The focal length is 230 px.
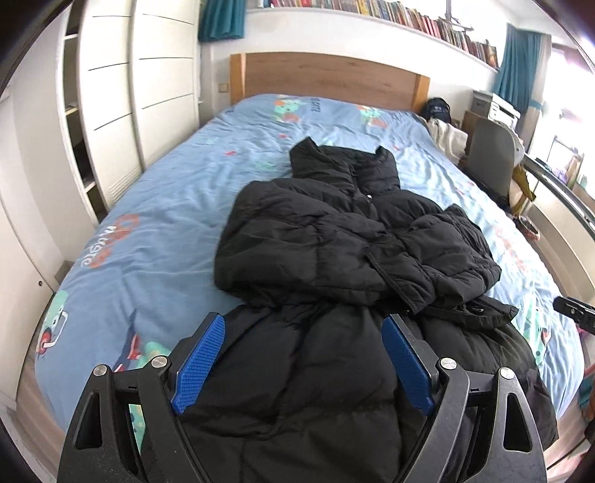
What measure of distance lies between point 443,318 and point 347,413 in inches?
6.89

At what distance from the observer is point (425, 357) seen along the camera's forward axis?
72 millimetres

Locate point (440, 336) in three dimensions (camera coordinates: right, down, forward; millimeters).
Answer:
(173, 103, 235)

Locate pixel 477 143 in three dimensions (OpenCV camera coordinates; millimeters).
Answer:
(1200, -756, 1082)

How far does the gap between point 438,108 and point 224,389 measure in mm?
2077

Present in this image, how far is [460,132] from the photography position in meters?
1.248

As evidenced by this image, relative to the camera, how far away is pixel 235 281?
11.99 inches

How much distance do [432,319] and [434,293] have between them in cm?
3.6

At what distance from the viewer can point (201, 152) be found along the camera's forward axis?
2.622ft

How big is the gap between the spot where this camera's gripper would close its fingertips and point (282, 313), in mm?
161

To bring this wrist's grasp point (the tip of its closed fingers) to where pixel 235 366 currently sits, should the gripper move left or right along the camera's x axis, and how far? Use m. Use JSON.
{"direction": "left", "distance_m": 0.074}

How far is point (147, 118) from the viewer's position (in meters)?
0.891

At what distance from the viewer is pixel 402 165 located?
2.639ft

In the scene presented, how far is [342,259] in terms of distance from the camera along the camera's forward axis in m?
0.299

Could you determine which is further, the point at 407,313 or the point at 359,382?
the point at 407,313

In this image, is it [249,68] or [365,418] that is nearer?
[365,418]

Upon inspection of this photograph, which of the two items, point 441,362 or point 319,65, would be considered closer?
point 441,362

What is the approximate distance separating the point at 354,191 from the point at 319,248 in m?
0.261

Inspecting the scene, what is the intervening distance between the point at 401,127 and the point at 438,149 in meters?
0.294

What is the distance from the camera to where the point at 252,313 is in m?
0.279

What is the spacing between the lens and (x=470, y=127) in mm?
1340

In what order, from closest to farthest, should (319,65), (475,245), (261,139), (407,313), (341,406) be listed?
1. (341,406)
2. (407,313)
3. (475,245)
4. (261,139)
5. (319,65)

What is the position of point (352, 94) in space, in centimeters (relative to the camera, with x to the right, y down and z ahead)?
(39.4, -123.4, 143.1)

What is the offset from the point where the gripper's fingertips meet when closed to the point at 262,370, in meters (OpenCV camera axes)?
(-0.042, 0.092, 0.093)

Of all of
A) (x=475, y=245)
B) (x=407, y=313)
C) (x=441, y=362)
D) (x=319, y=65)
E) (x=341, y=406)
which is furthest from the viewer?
(x=319, y=65)

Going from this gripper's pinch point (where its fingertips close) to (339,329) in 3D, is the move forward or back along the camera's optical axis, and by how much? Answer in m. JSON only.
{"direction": "forward", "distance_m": 0.123}

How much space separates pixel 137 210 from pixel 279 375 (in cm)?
57.2
